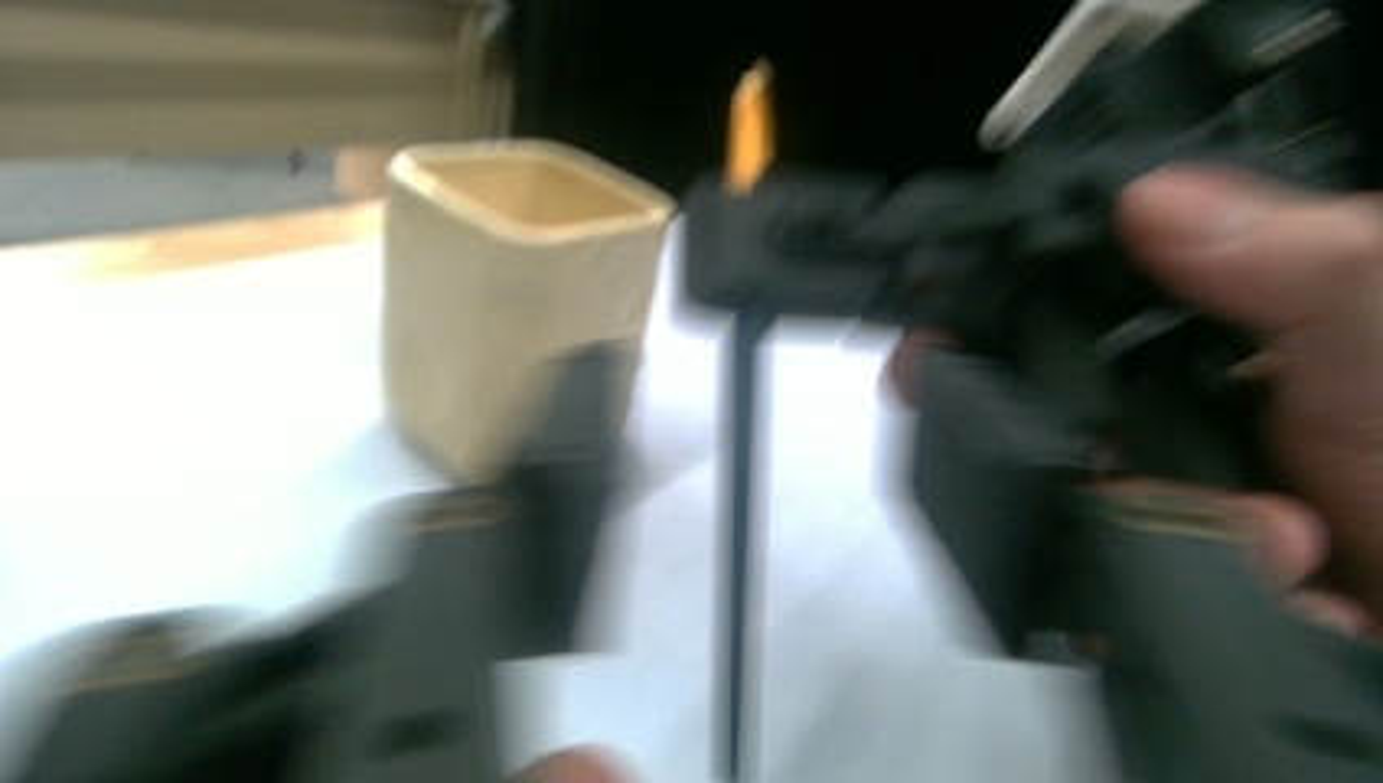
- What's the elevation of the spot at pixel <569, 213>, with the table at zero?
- Its height is 0.092 m.
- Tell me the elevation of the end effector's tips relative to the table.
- The tips are 0.138 m up.
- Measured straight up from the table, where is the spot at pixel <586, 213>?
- It's 0.095 m up.
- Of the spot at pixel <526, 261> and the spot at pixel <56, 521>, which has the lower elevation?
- The spot at pixel <56, 521> is lower.
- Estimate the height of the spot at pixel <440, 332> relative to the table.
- Its height is 0.065 m.
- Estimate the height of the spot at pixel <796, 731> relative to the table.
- Its height is 0.000 m.
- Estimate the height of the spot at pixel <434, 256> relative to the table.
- It's 0.091 m up.
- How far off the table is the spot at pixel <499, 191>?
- Its height is 0.095 m.
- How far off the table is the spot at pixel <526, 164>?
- It's 0.106 m up.
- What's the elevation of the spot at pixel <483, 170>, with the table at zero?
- It's 0.105 m up.
